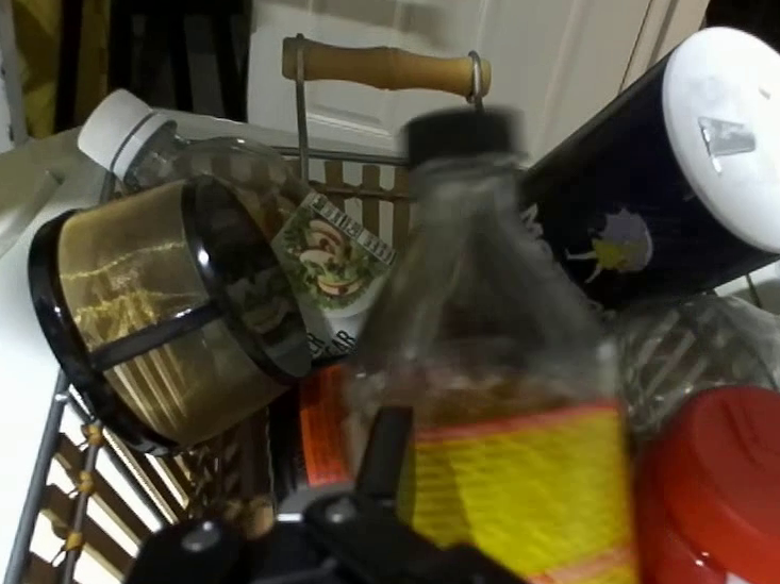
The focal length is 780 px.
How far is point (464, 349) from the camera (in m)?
0.20
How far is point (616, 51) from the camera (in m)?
1.70
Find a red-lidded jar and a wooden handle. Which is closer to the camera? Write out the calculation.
Red-lidded jar: at (748, 533), depth ~ 17.8 cm
Wooden handle: at (384, 67), depth ~ 39.6 cm
Depths: 17.8 < 39.6
Closer to the camera: red-lidded jar
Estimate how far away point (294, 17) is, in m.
1.65
